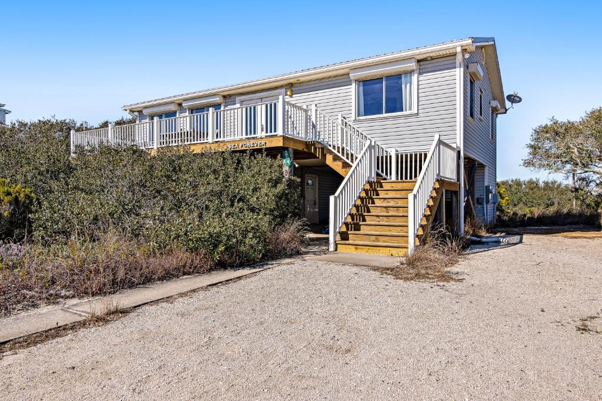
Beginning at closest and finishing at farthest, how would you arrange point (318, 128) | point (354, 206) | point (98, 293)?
1. point (98, 293)
2. point (354, 206)
3. point (318, 128)

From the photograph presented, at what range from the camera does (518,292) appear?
5.10 m

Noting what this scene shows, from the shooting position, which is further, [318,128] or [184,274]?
[318,128]

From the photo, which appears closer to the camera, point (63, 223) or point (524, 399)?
point (524, 399)

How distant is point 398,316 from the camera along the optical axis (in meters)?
4.07

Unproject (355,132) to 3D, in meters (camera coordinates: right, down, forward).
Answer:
(1.59, -1.97, 11.50)

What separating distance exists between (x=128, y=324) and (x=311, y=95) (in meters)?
10.6

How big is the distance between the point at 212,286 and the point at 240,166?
4.89 metres

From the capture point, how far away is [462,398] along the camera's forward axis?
95.3 inches

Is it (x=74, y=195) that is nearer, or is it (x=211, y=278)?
(x=211, y=278)

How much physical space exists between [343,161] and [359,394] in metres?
8.66

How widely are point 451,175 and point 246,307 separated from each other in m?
7.54

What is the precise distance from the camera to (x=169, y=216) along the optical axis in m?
7.01

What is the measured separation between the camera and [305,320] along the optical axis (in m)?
3.93

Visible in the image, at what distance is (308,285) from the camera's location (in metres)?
5.36

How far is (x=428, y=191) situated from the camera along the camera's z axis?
834cm

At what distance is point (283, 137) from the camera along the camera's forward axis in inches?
404

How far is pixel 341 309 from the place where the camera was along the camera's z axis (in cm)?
430

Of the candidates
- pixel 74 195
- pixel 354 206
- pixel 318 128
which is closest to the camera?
pixel 74 195

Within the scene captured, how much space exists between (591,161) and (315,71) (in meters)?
11.8

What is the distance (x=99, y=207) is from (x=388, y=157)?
7.40 metres

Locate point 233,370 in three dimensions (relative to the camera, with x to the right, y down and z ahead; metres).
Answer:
(-0.48, 1.20, 2.82)

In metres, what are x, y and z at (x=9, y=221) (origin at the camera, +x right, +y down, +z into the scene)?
(-4.78, 0.34, 6.54)
